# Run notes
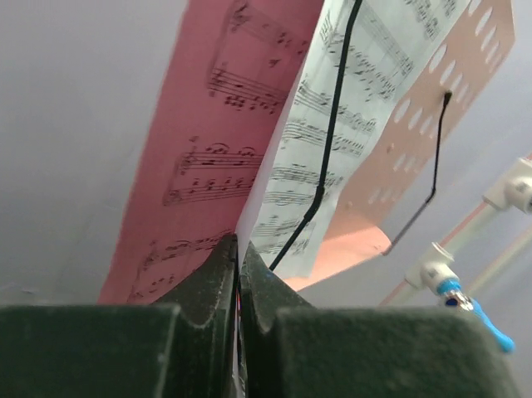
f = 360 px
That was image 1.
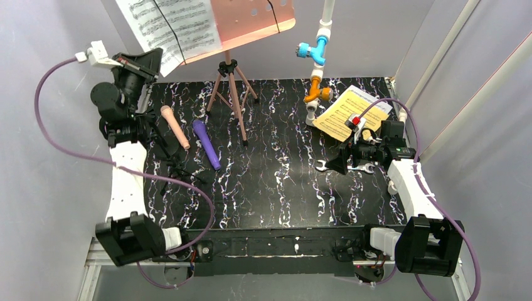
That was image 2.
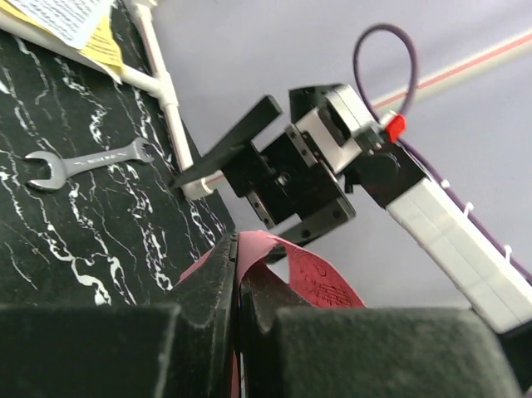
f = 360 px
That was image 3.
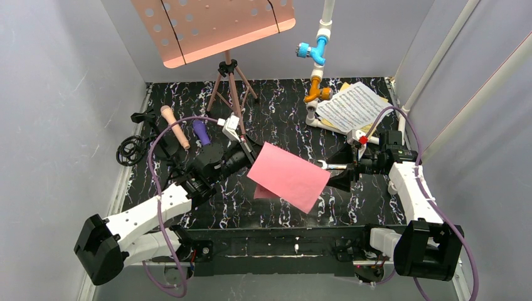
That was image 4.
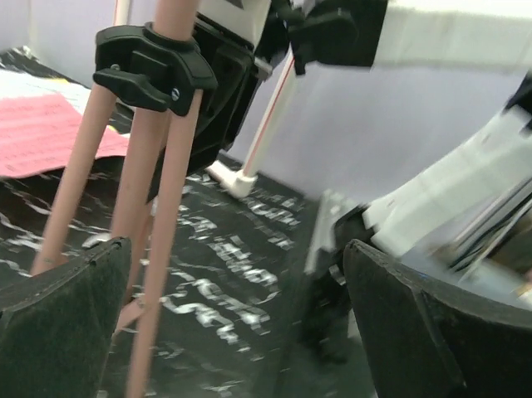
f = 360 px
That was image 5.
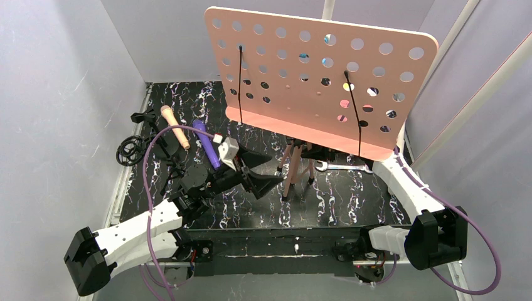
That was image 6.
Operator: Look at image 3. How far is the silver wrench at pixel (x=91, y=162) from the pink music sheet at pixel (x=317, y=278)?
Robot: 386 mm
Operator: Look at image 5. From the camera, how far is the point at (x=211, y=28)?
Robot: 243 mm
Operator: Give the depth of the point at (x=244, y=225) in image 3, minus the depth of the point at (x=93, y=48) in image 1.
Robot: 354 mm
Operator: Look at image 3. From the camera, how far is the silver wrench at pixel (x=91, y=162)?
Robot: 444 mm
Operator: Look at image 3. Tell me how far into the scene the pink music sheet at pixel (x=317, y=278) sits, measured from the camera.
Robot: 155 mm
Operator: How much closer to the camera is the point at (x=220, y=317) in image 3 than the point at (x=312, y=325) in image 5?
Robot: 423 mm
